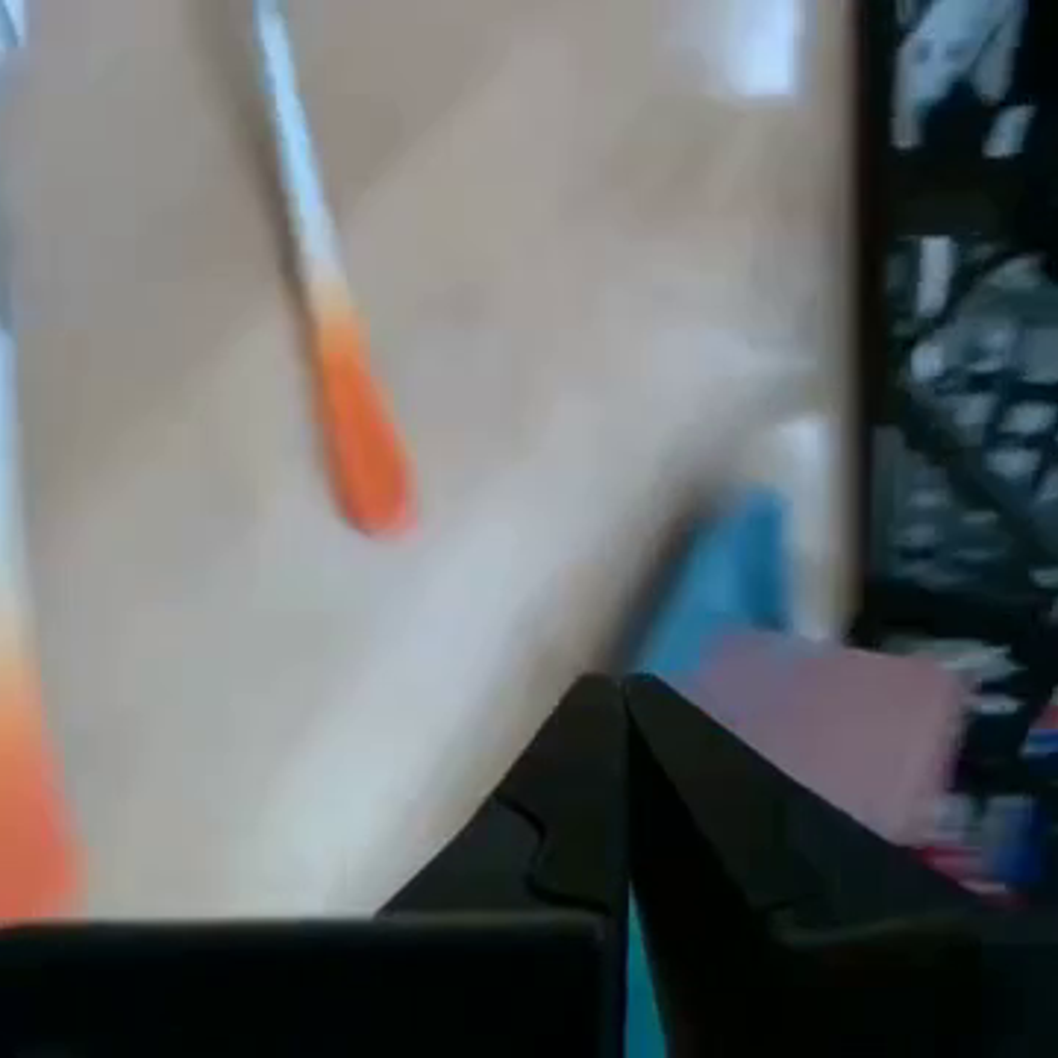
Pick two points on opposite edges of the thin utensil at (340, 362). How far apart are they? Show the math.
Actual size ≈ 10.0 cm
Edge pixels: (264, 94), (389, 532)
Apparent size = √((389 − 264)² + (532 − 94)²) = 455 px
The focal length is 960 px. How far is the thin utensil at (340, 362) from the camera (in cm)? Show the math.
Distance = focal length × actual size ÷ apparent size = 960 × 10.0 ÷ 455 = 21.1 cm
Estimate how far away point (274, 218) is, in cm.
17.6
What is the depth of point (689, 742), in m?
0.086
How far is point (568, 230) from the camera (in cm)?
26.2
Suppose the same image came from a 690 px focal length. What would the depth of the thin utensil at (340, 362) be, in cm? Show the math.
Distance = focal length × actual size ÷ apparent size = 690 × 10.0 ÷ 455 = 15.2 cm
